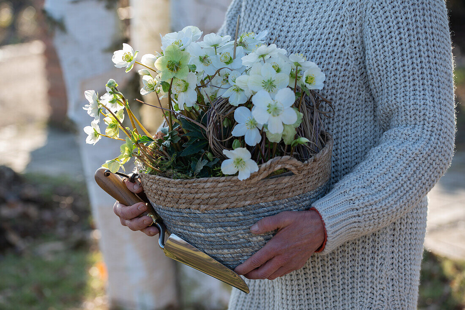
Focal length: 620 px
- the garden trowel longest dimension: 29.1 cm.
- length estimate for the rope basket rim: 25.7 cm.
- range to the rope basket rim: 83.2 cm.
